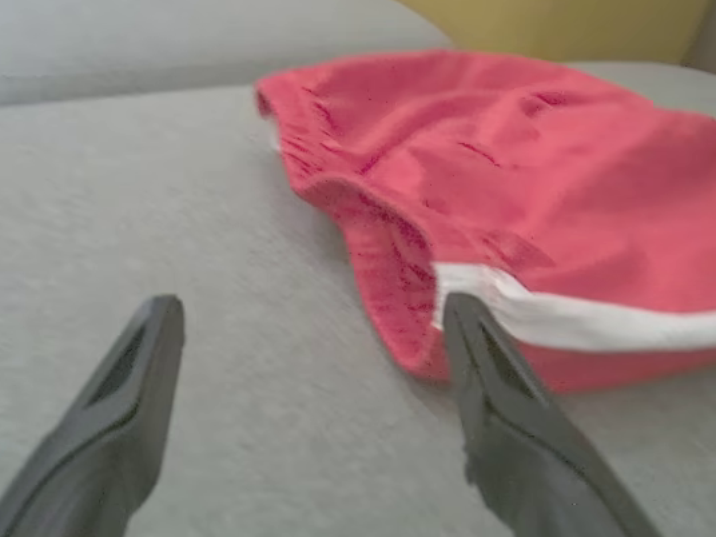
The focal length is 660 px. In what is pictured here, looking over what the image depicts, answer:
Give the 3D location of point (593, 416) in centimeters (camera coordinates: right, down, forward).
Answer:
(7.4, 4.6, 20.9)

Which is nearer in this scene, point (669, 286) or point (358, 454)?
point (358, 454)

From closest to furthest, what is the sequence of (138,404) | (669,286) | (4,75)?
1. (138,404)
2. (669,286)
3. (4,75)

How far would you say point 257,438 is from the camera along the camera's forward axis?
174 mm

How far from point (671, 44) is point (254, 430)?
0.866 m

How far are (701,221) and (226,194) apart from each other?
20.4cm

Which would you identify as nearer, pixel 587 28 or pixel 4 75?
pixel 4 75

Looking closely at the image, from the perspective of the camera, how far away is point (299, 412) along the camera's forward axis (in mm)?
184

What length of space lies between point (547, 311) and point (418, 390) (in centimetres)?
4.7

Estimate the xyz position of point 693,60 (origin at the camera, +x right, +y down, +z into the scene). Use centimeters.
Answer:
(45.0, -27.9, 89.7)

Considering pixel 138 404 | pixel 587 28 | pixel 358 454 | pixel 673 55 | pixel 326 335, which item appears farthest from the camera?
pixel 673 55

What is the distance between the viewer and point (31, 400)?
170 mm

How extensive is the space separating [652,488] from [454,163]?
0.490 ft

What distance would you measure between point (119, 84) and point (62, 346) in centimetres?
42.0

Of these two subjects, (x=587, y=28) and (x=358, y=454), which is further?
(x=587, y=28)

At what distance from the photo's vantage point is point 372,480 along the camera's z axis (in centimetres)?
17.2

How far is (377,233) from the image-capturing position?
239 mm

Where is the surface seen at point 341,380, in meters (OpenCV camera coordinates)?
(-0.005, 0.034, 0.196)

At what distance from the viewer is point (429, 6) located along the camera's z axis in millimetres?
833

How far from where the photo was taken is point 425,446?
0.183 metres

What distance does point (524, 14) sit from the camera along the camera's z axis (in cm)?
73.9

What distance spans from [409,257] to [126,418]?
0.163m

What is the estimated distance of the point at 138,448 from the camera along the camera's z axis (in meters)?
0.075
